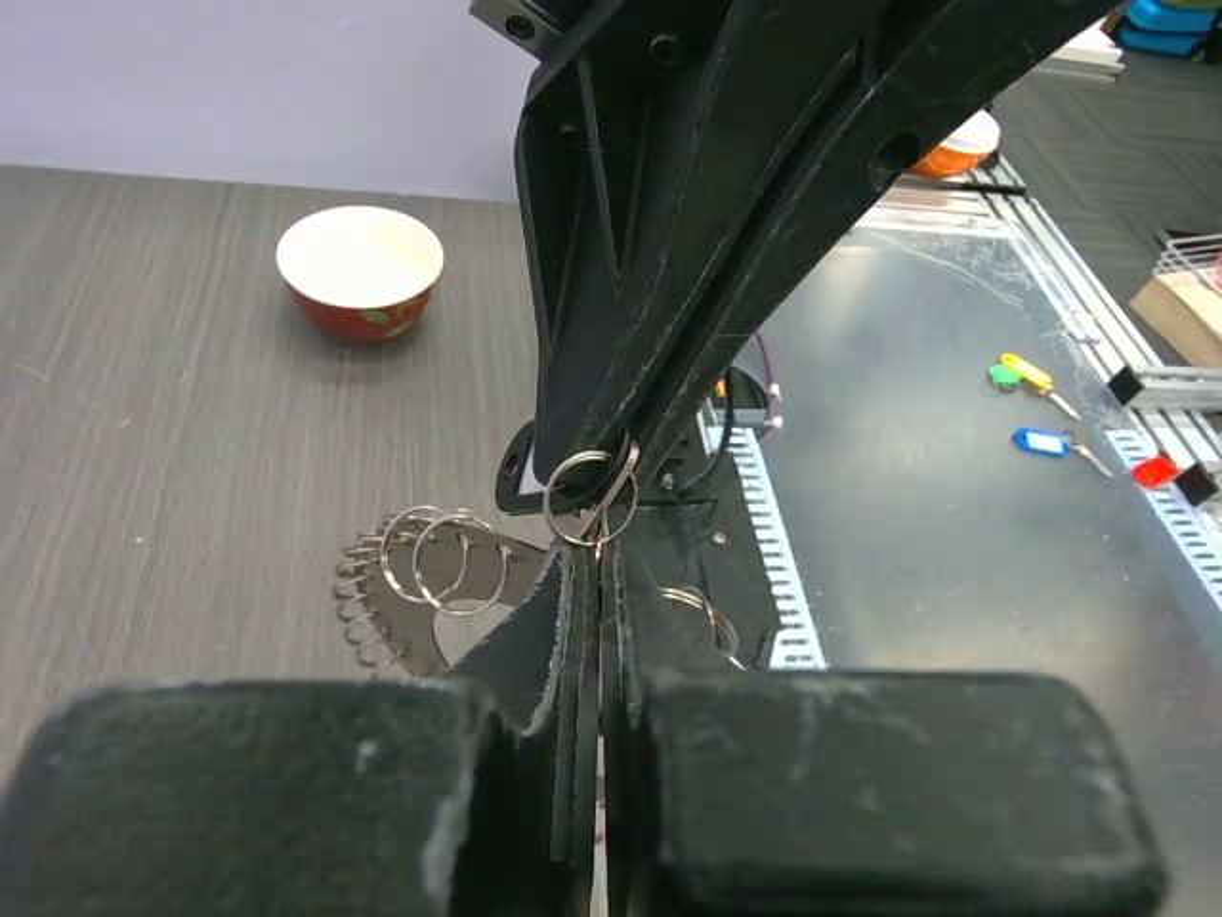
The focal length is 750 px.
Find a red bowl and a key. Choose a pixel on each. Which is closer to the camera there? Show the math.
Red bowl: at (358, 266), depth: about 57.5 cm
Key: at (1075, 440), depth: about 65.0 cm
Depths: 57.5 < 65.0
Answer: red bowl
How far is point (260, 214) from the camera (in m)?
0.64
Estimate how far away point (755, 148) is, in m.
0.11
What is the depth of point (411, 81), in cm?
65.9
